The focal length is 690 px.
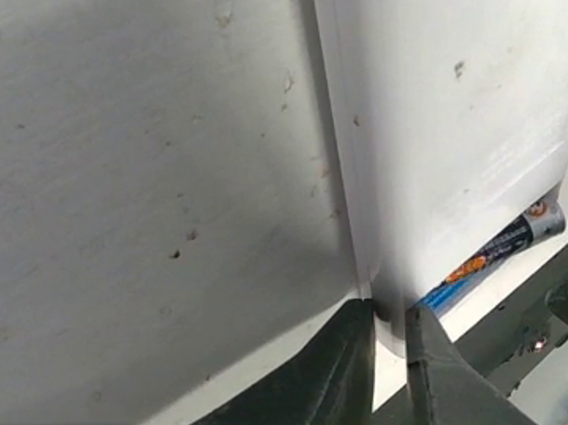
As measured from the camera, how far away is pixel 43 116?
0.266ft

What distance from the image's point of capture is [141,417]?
132 millimetres

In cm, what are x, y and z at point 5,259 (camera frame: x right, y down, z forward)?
(-3.3, 0.6, 9.0)

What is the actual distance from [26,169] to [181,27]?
2.4 centimetres

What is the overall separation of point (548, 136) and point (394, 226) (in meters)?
0.038

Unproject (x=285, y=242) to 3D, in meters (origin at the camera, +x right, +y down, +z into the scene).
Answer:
(0.001, 0.006, 0.127)

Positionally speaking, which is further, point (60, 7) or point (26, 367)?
point (26, 367)

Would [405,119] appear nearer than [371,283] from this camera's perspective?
Yes

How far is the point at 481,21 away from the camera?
0.088 metres

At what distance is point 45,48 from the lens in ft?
0.250

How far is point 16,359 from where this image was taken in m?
0.102

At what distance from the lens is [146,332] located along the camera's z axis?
11.7cm

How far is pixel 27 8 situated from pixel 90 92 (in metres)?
0.012

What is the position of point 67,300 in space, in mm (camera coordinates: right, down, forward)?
(-29, 12, 101)

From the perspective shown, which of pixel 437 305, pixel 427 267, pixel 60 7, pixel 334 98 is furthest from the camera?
pixel 437 305

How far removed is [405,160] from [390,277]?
3.6cm

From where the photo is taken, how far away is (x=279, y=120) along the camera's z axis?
0.345 ft

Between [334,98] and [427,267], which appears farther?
[427,267]

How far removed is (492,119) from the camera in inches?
4.23

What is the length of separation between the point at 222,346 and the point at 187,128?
0.055 m

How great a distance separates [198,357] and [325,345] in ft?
0.097

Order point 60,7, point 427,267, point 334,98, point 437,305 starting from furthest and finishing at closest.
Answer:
1. point 437,305
2. point 427,267
3. point 334,98
4. point 60,7

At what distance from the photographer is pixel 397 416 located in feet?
0.786
